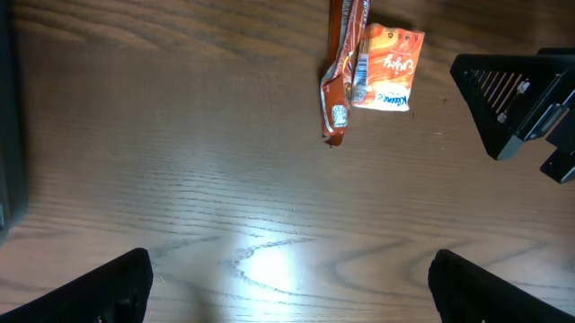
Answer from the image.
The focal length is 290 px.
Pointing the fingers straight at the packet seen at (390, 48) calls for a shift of 8.9cm right and 5.0cm up.
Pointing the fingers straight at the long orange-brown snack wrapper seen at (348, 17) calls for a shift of 4.9cm right and 7.4cm up.
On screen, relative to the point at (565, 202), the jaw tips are lower.
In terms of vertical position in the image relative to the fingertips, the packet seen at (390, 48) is further up.
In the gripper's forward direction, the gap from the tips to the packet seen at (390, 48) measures 20.5cm.
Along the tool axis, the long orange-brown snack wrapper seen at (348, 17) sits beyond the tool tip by 20.5cm.
